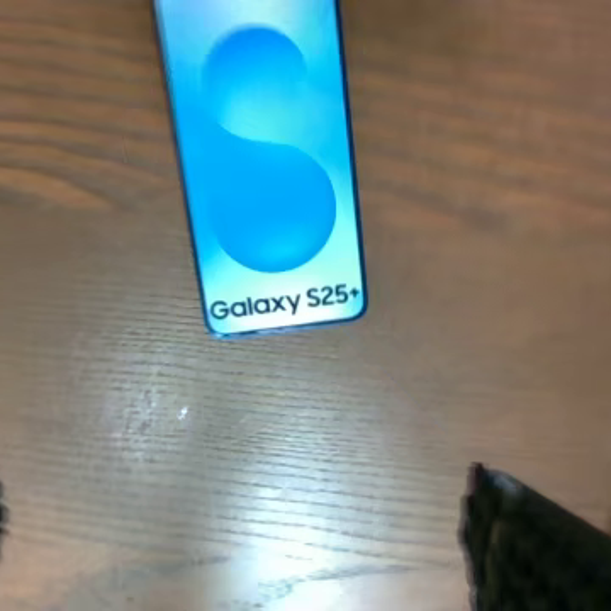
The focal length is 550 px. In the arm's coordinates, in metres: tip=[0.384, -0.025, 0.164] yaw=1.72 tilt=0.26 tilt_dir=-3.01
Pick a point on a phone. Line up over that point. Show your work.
Phone: at (252, 50)
Going straight down, the gripper lands at: (231, 311)
Offset right in the image ~ 0.006 m
Offset up in the image ~ 0.110 m
Image right, in the arm's axes = (cos(yaw), sin(yaw)) = (cos(1.72), sin(1.72)) = (-0.149, 0.989)
Image up, in the arm's axes = (-sin(yaw), cos(yaw)) = (-0.989, -0.149)
Move = offset right * image right + offset up * image up = 0.006 * (-0.149, 0.989) + 0.110 * (-0.989, -0.149) = (-0.110, -0.010) m
Target = tip + move = (0.384, -0.025) + (-0.110, -0.010) = (0.274, -0.035) m
Length of the move = sqrt((-0.110)**2 + (-0.010)**2) = 0.110 m
Lined up before the move (within 0.02 m)? 0.110 >= 0.02, so no
